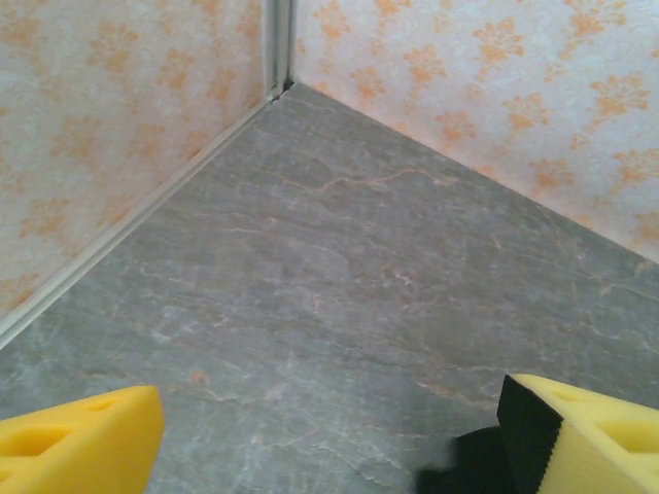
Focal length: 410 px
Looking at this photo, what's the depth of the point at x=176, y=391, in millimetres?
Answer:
382 millimetres.
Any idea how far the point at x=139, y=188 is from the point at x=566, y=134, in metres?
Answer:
0.543 metres.
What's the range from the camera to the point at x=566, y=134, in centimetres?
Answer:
49.0 centimetres.
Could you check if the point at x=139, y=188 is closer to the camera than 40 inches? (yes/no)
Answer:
Yes.
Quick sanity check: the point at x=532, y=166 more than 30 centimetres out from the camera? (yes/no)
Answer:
Yes.
